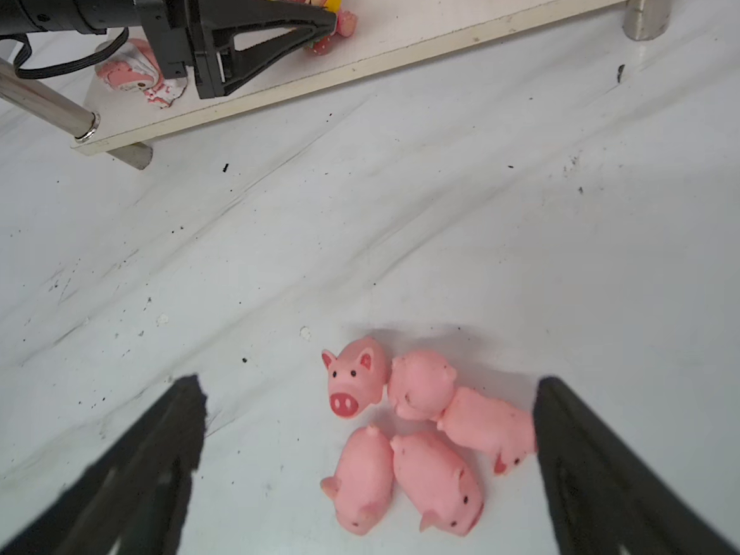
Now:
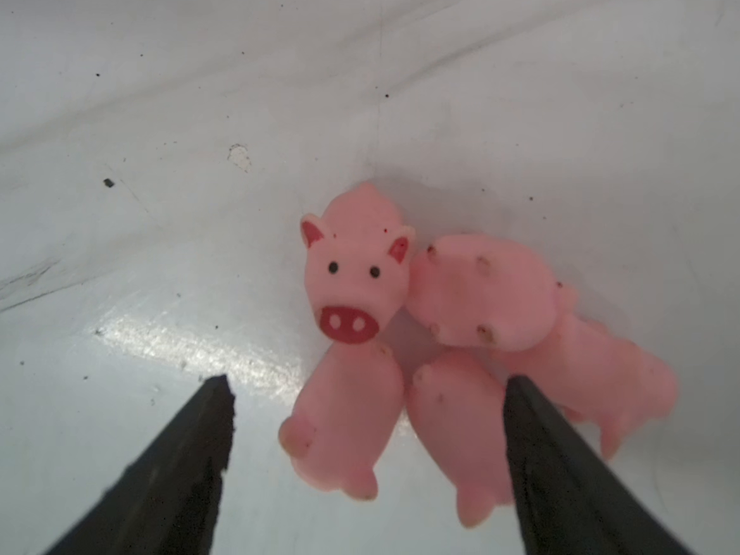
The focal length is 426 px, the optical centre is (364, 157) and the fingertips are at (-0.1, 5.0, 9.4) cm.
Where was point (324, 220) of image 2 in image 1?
[336, 354]
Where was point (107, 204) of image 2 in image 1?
[243, 372]
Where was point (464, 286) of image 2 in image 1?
[399, 376]
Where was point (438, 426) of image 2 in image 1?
[404, 469]
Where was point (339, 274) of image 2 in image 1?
[337, 377]
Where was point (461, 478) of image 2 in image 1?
[418, 500]
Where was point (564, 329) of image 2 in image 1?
[459, 395]
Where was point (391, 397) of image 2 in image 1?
[378, 455]
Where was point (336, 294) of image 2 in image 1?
[336, 388]
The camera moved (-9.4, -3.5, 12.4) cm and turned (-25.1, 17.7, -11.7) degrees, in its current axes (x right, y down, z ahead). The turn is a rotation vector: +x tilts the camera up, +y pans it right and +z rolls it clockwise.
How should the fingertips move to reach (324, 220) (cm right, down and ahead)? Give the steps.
Match in image 1: (336, 354)
Lens distortion: small
Without the rotation = (336, 354) rotated by (25.1, -17.7, 11.7) degrees = (184, 139)
Shift in x = 184 - 324 = -140 px
Pixels from centre = 184 - 364 = -180 px
Depth = (focal length × move right - pixels from centre × move ahead) / shift = (426 × (-9.4) - (-180) × 12.4) / (-140) = (-4004.4 - (-2232)) / (-140) = -1772.4 / (-140) = 12.7 cm
Right of the camera = (x - centre x) × depth / focal length = (324 - 364) × 12.7 / 426 = -1.2 cm
Down from the camera = (y - centre y) × depth / focal length = (220 - 157) × 12.7 / 426 = 1.9 cm
From the fingertips = (right, down, depth) - fingertips = (-1.2, 1.9, 12.7) - (-0.1, 5.0, 9.4) = (-1.1, -3.1, 3.3) cm
Between the fingers? no
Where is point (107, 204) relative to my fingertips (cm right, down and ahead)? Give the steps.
Match in image 1: (243, 372)
Lens distortion: small, but non-square pixels can throw off triangulation
Estimated depth ≈ 16.1 cm
Right of the camera = (x - centre x) × depth / focal length = (107 - 364) × 16.1 / 426 = -9.7 cm
Down from the camera = (y - centre y) × depth / focal length = (204 - 157) × 16.1 / 426 = 1.8 cm
From the fingertips = (right, down, depth) - fingertips = (-9.7, 1.8, 16.1) - (-0.1, 5.0, 9.4) = (-9.6, -3.2, 6.7) cm
Between the fingers? no
